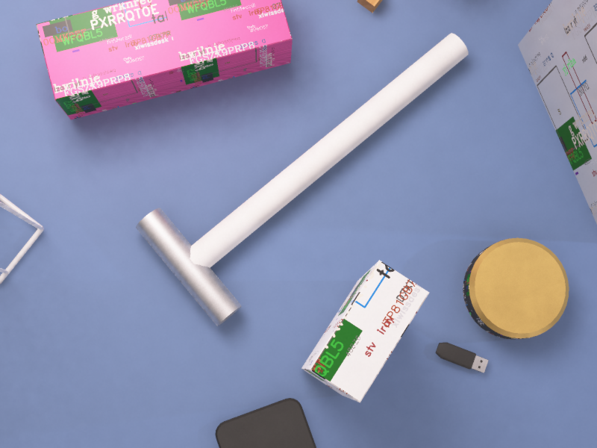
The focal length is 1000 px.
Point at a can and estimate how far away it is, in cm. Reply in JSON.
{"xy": [516, 289], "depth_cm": 84.5}
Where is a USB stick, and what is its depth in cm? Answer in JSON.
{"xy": [461, 357], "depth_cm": 86.3}
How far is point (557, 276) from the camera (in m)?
0.847
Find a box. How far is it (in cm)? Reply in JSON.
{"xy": [365, 331], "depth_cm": 69.7}
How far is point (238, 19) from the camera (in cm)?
83.6
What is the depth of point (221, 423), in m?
0.849
